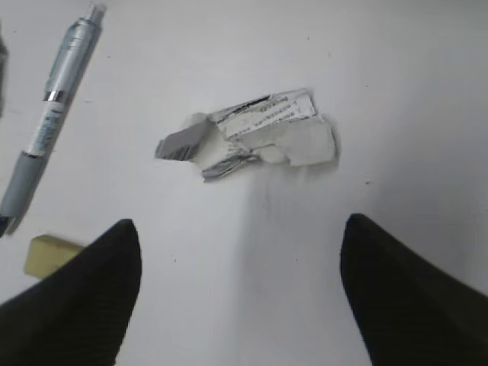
Relative move from jaws to the waste paper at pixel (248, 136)? (Unit: centimetres) Digits only. Positive means left and up and forward.
Answer: -1, +1, +9
